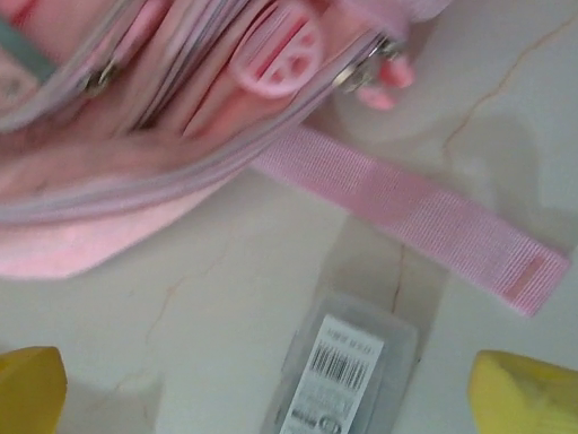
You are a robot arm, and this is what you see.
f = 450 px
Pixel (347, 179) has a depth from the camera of 0.19 m.
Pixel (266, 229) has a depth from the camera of 0.20 m.
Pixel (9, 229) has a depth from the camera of 0.17 m.
